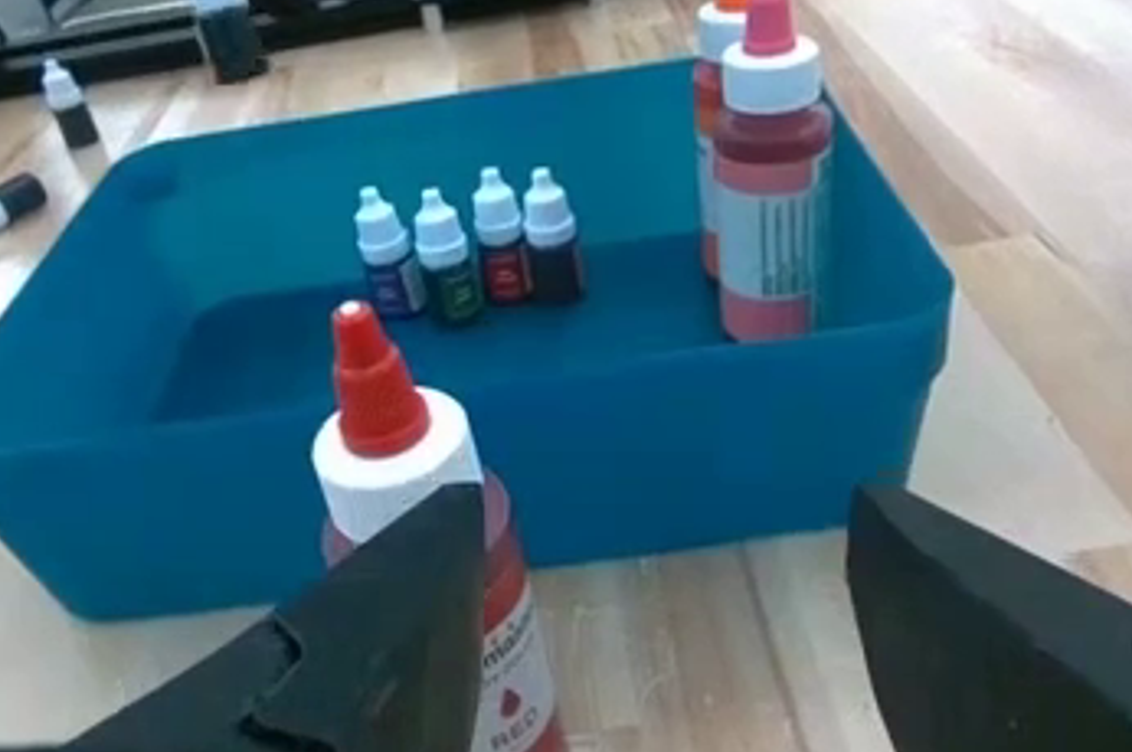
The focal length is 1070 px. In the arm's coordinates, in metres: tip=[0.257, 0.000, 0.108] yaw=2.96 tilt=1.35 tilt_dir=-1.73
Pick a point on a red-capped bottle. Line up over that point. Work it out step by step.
Red-capped bottle: pixel (515, 688)
Spot straight below the gripper: below the image
Error right in the image ~ -0.028 m
Error up in the image ~ 0.054 m
Image right, in the arm's axes = (cos(yaw), sin(yaw)) = (cos(2.96), sin(2.96)) = (-0.984, 0.181)
Image up, in the arm's axes = (-sin(yaw), cos(yaw)) = (-0.181, -0.984)
Move = error right * image right + error up * image up = -0.028 * (-0.984, 0.181) + 0.054 * (-0.181, -0.984) = (0.018, -0.058) m
New position = tip + move = (0.257, 0.000) + (0.018, -0.058) = (0.275, -0.058) m
Distance to move = sqrt(0.018**2 + (-0.058)**2) = 0.061 m
Lined up before moving (within 0.02 m)? 0.061 >= 0.02, so no
